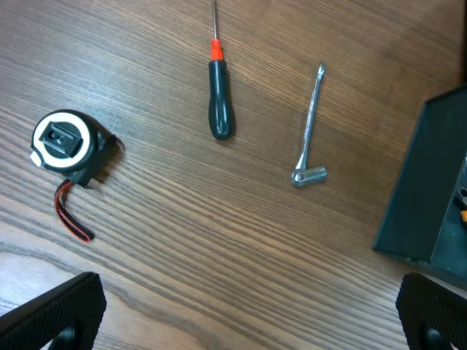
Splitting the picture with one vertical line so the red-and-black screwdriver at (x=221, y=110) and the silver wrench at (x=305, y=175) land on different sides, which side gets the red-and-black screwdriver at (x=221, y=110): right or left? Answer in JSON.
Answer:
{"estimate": "left"}
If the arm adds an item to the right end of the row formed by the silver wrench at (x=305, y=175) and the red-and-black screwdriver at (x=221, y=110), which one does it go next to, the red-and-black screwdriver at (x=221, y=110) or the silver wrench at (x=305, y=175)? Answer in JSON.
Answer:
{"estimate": "the silver wrench"}
